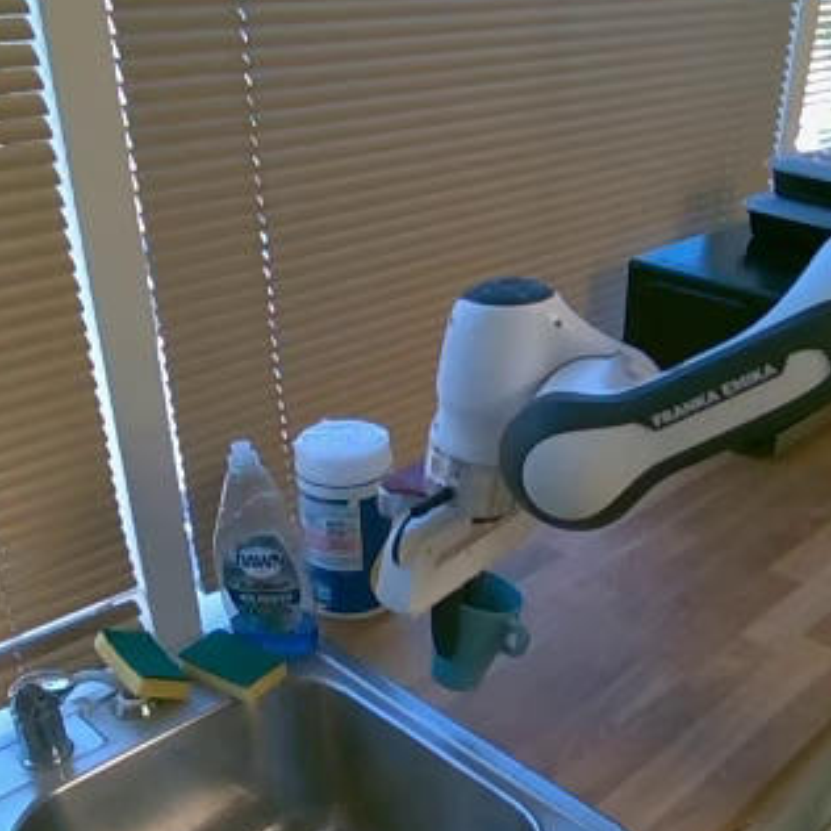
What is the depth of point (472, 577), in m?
0.95
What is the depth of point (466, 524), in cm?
87.8
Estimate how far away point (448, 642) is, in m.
0.98
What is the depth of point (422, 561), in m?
0.84
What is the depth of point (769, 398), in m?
0.68
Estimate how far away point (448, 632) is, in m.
0.97
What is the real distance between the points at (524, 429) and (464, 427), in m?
0.11
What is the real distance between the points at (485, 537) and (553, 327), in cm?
20.6
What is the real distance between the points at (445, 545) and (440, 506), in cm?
3.4
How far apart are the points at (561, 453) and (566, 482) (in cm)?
2.1
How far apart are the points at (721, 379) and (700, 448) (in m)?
0.05
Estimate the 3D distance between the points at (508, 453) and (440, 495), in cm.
12.1
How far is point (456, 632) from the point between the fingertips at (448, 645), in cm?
2.8
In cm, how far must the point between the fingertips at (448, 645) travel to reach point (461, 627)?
2.9
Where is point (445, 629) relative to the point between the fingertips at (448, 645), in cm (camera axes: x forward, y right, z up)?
-2.4, -0.3, 1.7
